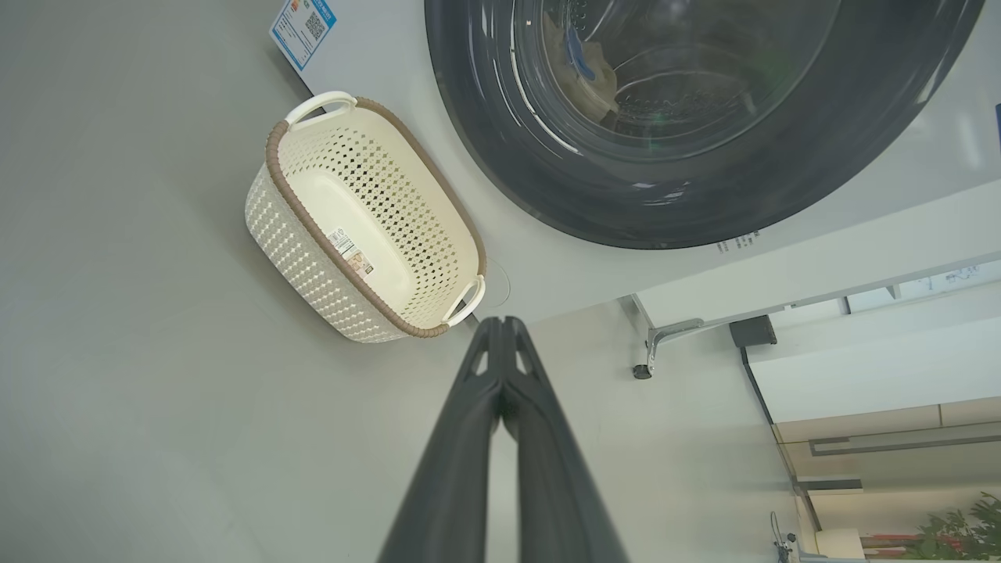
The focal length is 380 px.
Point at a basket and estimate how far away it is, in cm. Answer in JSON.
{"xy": [360, 225], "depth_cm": 56.6}
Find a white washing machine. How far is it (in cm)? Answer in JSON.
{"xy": [661, 135], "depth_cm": 42.6}
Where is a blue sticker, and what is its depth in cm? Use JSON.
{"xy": [303, 22], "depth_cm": 48.6}
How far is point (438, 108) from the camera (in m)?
0.482
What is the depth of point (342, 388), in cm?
46.7
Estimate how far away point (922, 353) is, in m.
2.879
